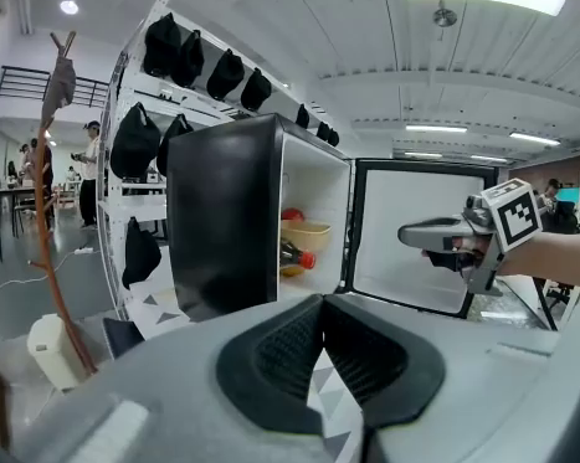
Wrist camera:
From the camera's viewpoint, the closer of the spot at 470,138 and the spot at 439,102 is the spot at 439,102.
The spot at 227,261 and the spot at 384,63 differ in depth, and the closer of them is the spot at 227,261.
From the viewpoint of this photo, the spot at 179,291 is 48 cm away.
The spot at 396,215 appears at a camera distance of 49 cm.
